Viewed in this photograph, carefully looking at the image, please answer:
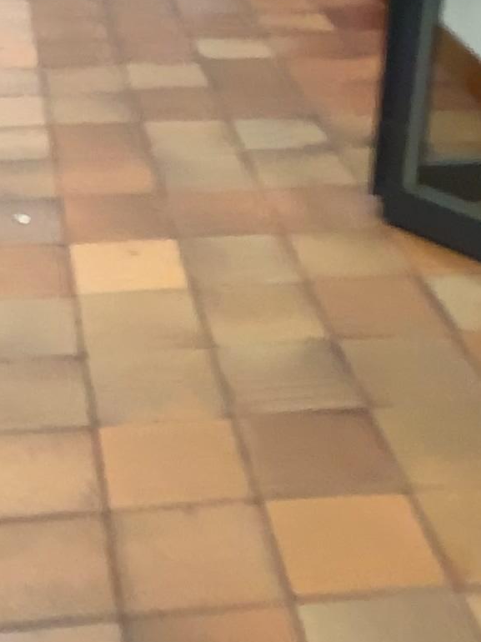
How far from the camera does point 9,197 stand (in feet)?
10.5

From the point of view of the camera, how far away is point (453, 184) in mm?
3152

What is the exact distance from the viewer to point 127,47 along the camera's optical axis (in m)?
4.21

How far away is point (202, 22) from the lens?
4.45 meters

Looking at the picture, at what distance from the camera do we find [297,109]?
3.79m

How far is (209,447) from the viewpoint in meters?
2.31

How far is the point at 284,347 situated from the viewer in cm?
260

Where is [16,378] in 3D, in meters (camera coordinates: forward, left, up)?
(2.47, 0.43, -0.11)

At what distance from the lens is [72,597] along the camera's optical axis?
1.96 meters

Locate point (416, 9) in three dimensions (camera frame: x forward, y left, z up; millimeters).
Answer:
(2887, -381, 679)

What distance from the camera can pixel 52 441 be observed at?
231 cm
